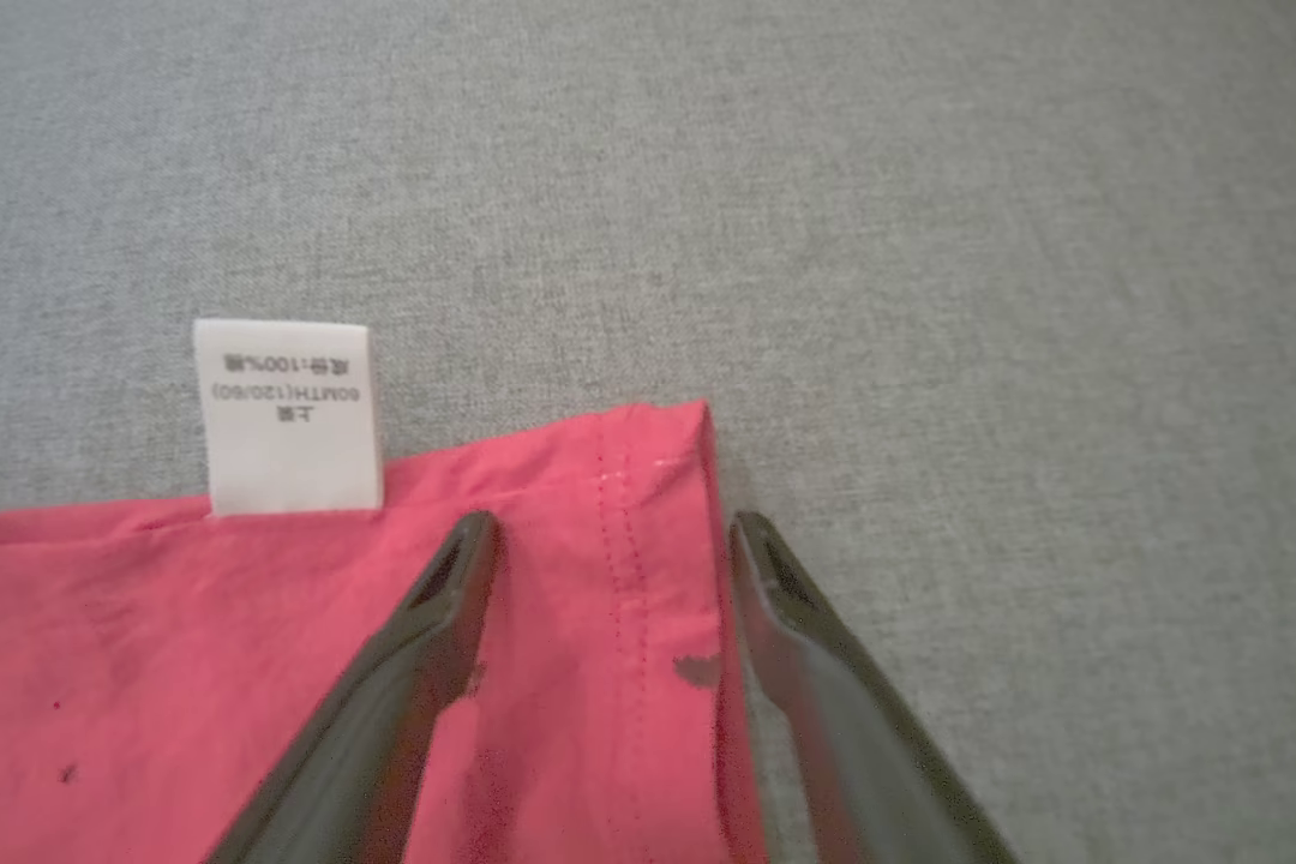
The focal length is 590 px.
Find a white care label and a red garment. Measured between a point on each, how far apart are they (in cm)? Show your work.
White care label: pixel (286, 382), depth ≈ 10.0 cm
Red garment: pixel (94, 652), depth ≈ 10.6 cm
Difference in the image plane ≈ 6.3 cm
Depth difference = 10.6 − 10.0 = 0.6 cm
Distance = √(difference in the image plane² + depth difference²) = √(6.3² + 0.6²) = 6.3 cm
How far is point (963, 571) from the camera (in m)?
0.12
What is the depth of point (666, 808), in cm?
9.4
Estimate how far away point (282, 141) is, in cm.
15.0
